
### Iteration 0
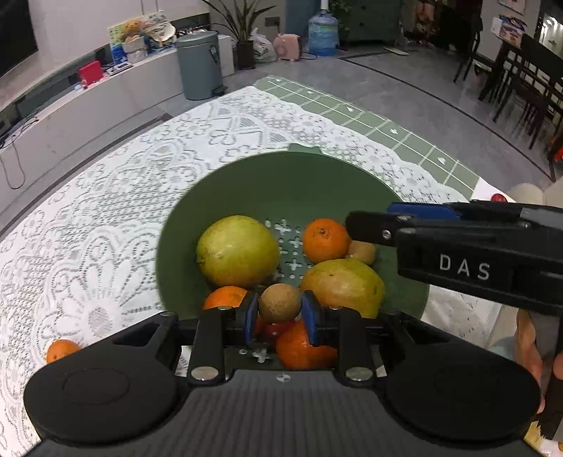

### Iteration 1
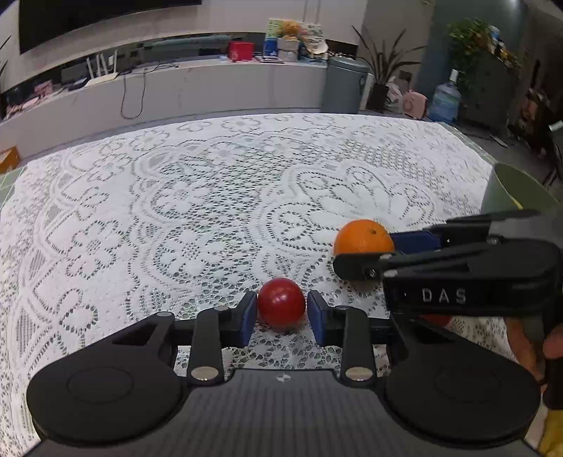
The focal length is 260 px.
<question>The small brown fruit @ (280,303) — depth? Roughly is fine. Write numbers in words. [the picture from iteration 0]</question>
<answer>Six inches</answer>
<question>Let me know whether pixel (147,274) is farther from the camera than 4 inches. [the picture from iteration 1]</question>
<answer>Yes</answer>
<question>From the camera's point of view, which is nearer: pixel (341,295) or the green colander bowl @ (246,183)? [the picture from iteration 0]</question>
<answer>Pixel (341,295)</answer>
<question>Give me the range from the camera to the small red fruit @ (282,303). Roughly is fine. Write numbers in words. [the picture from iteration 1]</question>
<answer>Six inches</answer>
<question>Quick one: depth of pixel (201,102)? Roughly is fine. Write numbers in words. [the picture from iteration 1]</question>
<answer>Fifty-three inches</answer>
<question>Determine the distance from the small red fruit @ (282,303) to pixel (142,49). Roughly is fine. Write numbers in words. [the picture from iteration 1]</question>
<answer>Seventy-one inches</answer>
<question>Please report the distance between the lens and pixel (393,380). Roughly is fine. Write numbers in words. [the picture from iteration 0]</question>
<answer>Two inches</answer>
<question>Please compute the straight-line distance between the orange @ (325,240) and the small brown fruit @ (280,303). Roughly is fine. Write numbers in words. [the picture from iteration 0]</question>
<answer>Four inches</answer>
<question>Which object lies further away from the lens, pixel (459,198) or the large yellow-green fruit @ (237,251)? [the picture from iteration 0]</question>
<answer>Pixel (459,198)</answer>
